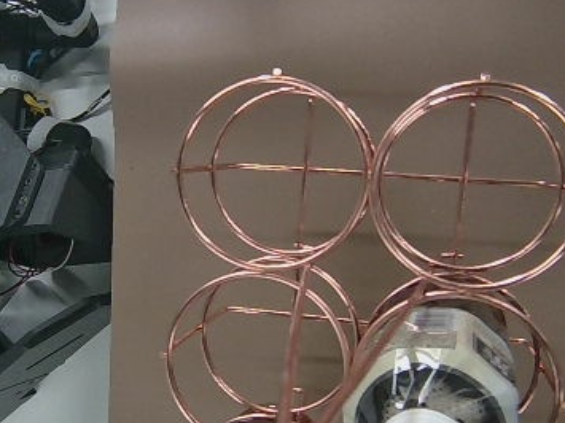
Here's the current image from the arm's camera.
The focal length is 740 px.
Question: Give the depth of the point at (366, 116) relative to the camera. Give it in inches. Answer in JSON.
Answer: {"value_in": 19.6}

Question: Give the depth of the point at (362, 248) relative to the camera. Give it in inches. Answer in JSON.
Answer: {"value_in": 19.5}

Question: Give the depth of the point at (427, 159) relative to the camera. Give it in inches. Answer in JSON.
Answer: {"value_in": 19.2}

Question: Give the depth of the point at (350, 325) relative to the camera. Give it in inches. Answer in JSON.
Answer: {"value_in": 19.0}

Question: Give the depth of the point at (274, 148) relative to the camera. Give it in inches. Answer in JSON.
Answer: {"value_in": 20.0}

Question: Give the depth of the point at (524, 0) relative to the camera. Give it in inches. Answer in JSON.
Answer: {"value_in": 18.9}

